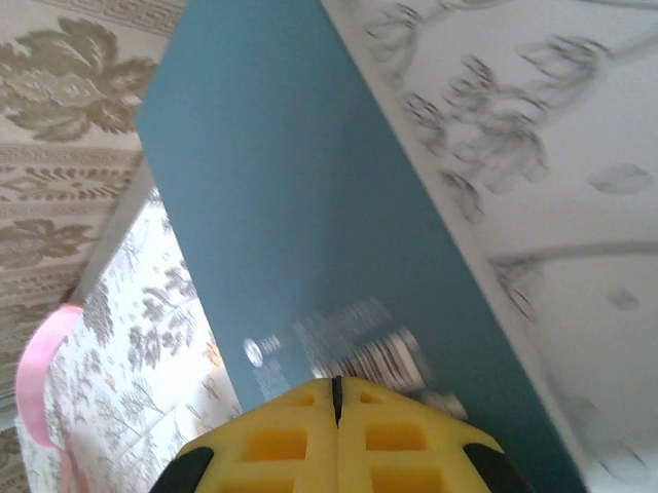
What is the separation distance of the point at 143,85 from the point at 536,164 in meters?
0.169

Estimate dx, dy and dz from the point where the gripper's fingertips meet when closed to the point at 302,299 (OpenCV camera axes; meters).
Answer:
(-0.008, -0.022, 0.006)

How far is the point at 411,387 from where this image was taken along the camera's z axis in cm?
8.1

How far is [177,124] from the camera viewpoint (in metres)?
0.130

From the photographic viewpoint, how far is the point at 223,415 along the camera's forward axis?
0.160 meters

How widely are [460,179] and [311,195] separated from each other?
33mm

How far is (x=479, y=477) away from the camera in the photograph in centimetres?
5.5

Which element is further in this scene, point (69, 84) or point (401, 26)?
point (69, 84)

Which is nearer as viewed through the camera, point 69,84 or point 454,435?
point 454,435

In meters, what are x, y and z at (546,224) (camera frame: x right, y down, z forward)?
(0.039, -0.004, 0.073)

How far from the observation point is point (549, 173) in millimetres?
71

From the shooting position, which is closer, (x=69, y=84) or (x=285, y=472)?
(x=285, y=472)

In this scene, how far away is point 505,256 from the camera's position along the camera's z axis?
7.8cm

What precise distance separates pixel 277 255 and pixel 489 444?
0.209ft

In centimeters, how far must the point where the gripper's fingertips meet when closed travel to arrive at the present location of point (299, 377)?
1.5

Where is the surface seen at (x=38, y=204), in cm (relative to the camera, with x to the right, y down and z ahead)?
(-16.4, -2.3, 22.2)

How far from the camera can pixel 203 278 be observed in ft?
0.427

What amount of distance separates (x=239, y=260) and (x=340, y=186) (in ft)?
0.143

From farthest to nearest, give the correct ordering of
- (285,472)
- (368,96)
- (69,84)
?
(69,84), (368,96), (285,472)

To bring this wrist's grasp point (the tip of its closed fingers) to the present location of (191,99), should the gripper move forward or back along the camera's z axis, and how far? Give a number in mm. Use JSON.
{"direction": "forward", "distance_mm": 29}

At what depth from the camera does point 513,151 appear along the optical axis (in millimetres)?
75

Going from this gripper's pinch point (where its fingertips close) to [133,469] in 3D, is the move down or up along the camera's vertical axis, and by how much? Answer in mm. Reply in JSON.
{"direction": "down", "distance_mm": 100}

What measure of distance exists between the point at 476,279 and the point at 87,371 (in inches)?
11.67

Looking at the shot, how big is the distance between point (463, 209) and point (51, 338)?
36.8 centimetres

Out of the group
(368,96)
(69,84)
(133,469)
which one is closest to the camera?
(368,96)

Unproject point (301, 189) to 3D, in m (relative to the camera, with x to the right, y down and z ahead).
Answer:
(-0.007, -0.013, 0.095)

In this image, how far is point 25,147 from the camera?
180 millimetres
